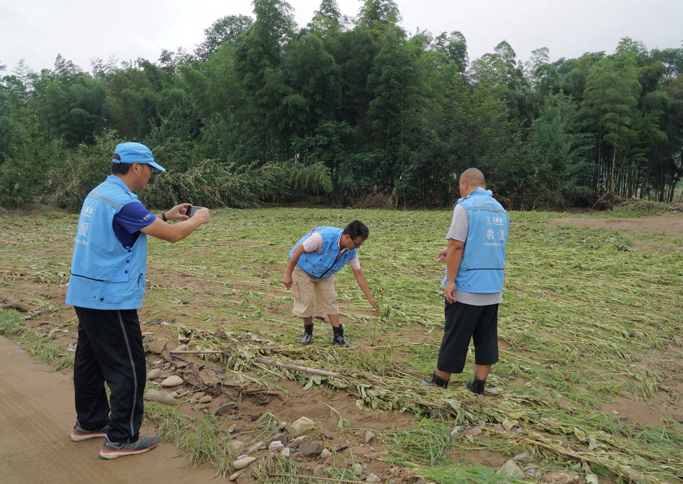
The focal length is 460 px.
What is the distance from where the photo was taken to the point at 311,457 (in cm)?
255

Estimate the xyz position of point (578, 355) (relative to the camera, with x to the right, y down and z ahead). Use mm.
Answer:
(2194, 1050, 4293)

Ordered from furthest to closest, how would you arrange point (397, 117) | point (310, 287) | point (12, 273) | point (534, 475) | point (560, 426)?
point (397, 117) → point (12, 273) → point (310, 287) → point (560, 426) → point (534, 475)

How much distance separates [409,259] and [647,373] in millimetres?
4415

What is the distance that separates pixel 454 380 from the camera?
3.58 metres

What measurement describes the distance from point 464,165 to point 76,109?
2031cm

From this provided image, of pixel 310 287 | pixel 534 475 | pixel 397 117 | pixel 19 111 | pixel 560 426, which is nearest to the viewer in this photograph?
pixel 534 475

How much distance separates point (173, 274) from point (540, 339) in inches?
195

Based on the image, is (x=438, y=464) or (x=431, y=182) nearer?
(x=438, y=464)

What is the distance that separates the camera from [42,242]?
9.34 m

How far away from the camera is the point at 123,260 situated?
2480 mm

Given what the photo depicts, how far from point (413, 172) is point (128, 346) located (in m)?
19.3

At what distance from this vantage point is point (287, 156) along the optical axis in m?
23.4

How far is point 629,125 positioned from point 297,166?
15.6m

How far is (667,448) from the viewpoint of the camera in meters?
2.70

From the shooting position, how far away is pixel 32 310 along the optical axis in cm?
490

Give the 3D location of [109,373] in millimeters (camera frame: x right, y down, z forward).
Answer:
(-1255, 711, 2512)

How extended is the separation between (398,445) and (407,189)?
770 inches

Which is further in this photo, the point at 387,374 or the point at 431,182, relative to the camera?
the point at 431,182

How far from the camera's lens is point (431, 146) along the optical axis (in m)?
19.9

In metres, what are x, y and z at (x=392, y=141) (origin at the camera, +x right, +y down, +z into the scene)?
(2.35, -4.62, 21.39)

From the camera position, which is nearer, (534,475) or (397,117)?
(534,475)

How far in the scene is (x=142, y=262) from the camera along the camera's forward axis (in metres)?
2.58
